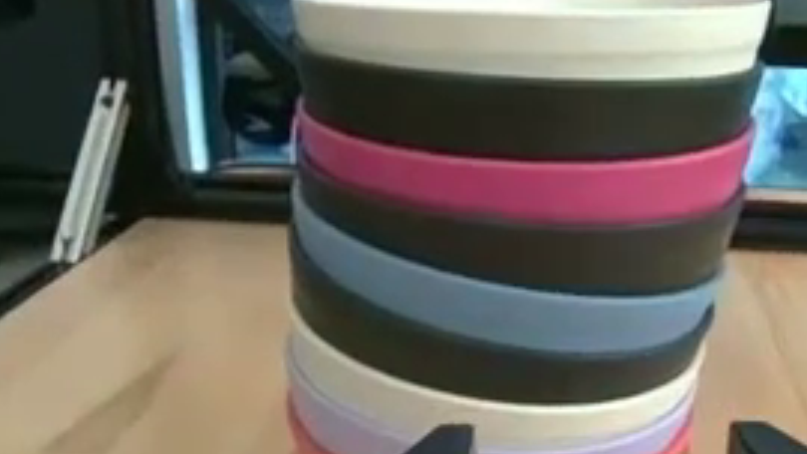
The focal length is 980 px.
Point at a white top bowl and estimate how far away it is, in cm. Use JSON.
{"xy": [479, 28], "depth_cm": 24.5}
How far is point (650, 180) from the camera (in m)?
0.270
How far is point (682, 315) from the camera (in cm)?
30.3
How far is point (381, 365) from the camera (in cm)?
28.8
